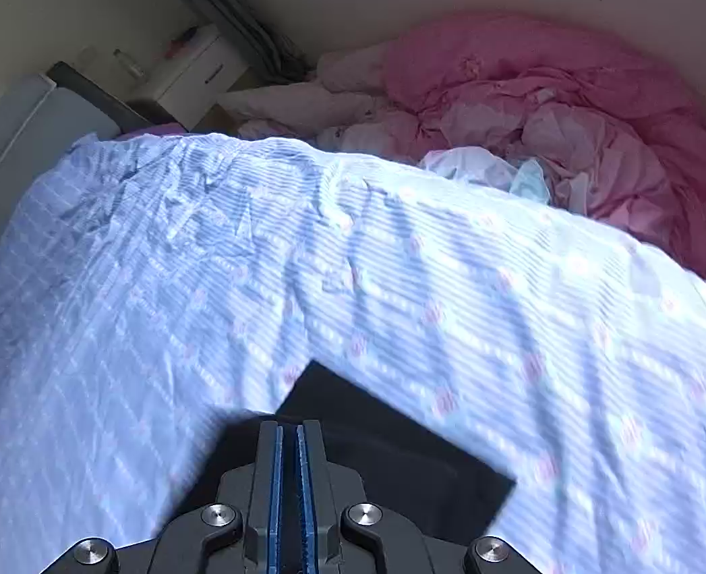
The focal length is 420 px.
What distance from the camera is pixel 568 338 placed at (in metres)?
0.261

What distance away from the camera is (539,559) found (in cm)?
19.7

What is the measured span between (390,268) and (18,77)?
5.193 feet

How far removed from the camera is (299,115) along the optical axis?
49.48 inches

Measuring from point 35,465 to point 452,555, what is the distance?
65.9 cm

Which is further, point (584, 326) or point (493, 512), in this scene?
point (584, 326)

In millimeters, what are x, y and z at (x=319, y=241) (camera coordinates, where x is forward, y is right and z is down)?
(403, -32, -45)

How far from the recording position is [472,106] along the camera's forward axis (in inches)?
32.93

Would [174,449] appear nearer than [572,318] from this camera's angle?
No

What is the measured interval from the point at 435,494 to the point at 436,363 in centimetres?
9.2

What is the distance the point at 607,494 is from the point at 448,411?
0.126 meters

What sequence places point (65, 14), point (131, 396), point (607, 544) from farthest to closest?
point (65, 14)
point (131, 396)
point (607, 544)

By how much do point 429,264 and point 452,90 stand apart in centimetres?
74.1

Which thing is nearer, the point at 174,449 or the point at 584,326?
the point at 584,326

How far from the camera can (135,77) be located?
1.414 m

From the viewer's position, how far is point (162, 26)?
140.6 centimetres

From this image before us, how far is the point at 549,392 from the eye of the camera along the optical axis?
0.248 metres

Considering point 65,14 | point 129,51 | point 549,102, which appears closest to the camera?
point 549,102

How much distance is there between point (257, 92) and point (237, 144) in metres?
0.861

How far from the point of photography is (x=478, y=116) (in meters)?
0.826

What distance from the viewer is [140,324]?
18.71 inches

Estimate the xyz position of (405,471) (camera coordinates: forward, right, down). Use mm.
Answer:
(260, 39, 122)

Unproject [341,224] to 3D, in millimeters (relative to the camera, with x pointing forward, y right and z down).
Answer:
(402, -10, -60)
